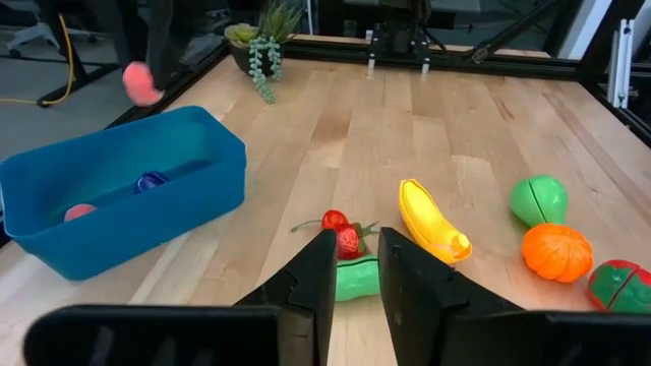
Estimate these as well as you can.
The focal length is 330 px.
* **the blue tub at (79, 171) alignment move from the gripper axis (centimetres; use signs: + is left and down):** [26.6, 4.4]
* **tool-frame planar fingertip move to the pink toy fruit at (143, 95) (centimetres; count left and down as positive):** [15.3, -3.6]
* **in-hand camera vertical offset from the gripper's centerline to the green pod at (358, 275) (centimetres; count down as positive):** 9.2
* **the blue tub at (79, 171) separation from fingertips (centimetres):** 34.9
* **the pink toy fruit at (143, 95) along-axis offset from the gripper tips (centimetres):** 16.4
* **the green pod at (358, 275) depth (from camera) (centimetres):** 24.8
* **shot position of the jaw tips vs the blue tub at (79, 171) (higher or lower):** lower
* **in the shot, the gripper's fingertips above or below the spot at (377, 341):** above
